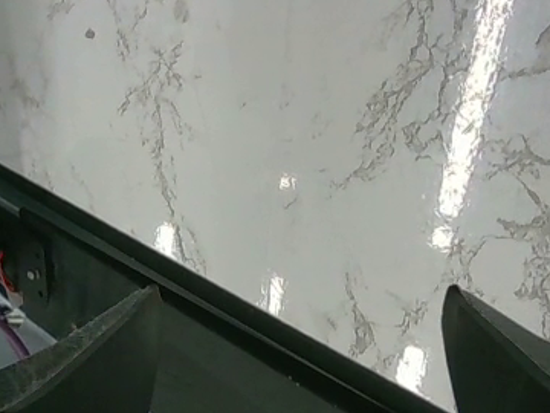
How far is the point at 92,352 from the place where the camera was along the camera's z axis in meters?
0.105

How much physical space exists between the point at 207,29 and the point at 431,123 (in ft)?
0.477

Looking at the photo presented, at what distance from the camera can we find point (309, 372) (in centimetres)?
36.8

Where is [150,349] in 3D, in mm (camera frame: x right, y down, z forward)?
(-29, 34, 141)

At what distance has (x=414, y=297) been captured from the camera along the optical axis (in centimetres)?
30.1

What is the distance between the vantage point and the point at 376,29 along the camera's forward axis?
0.274 m

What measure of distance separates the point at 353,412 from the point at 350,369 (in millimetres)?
28

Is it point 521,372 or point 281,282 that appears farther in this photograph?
point 281,282

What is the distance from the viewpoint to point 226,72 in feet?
1.122

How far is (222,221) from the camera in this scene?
1.242ft

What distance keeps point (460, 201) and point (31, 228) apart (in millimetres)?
402

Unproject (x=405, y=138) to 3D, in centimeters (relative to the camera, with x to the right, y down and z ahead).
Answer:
(6.2, -3.2, 27.9)

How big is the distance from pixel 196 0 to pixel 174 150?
9.5 cm

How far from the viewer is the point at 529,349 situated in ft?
0.327

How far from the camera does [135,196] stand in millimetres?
431

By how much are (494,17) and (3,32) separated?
0.393m

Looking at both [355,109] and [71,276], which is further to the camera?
[71,276]

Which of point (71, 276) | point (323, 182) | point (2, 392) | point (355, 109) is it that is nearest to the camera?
point (2, 392)

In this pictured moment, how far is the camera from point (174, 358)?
45.1 cm

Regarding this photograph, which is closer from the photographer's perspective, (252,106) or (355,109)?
(355,109)

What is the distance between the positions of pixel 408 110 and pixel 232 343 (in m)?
0.209

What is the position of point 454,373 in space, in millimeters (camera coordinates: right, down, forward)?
(42, 39, 137)

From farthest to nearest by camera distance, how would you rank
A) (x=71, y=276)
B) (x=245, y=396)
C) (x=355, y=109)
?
1. (x=71, y=276)
2. (x=245, y=396)
3. (x=355, y=109)
